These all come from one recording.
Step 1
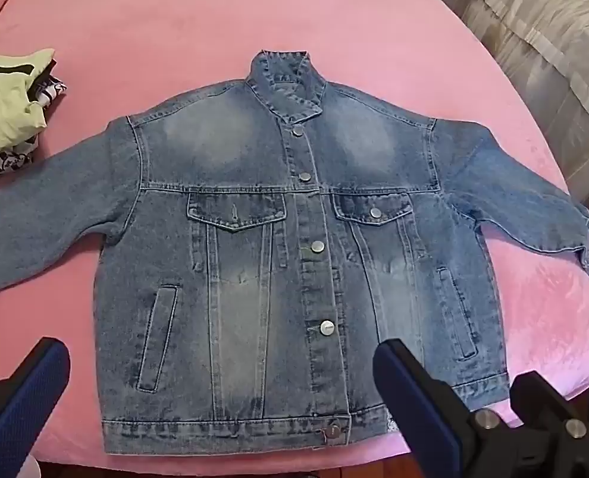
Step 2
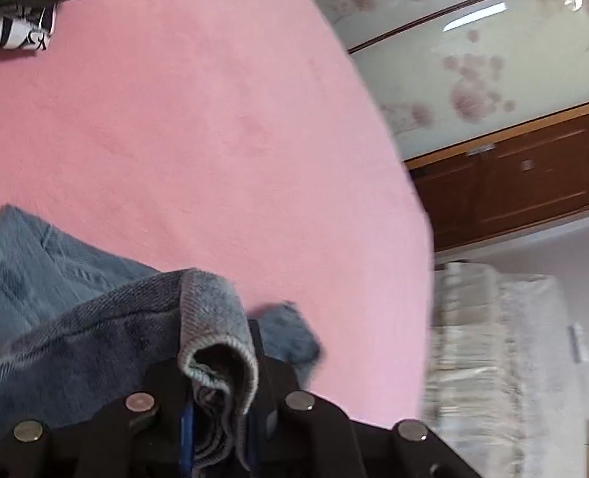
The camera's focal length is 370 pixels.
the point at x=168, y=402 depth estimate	79 mm
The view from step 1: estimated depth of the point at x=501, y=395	479 mm
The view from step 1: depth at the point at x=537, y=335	536 mm
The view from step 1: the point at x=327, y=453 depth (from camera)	424 mm
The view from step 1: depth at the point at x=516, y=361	514 mm
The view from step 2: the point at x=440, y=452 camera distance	67 mm
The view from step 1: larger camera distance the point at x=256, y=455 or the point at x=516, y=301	the point at x=516, y=301
